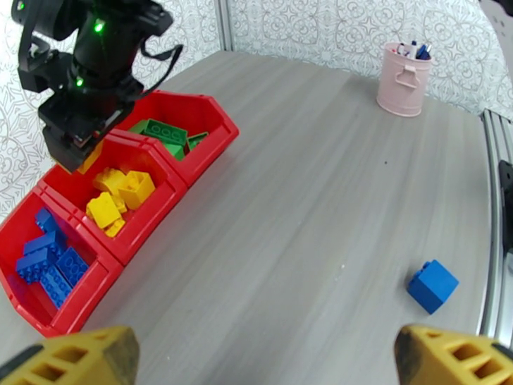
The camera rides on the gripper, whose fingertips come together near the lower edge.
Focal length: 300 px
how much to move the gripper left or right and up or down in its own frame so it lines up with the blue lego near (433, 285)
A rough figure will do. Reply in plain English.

It's 0.16 m to the right and 0.09 m down in the gripper's frame.

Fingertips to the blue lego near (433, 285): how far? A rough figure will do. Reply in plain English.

The gap is 0.22 m.

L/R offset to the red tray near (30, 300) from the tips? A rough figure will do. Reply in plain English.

It's 0.26 m to the left.

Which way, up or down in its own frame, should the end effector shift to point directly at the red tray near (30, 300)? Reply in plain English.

To aim directly at the red tray near (30, 300), the end effector must shift, in its own frame, down.

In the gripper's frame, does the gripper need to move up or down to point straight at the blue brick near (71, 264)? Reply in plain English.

The gripper should go down.

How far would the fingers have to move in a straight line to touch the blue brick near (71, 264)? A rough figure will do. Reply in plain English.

Something like 0.31 m.

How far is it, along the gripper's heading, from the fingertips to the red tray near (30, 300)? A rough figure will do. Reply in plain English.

About 0.11 m, forward only.

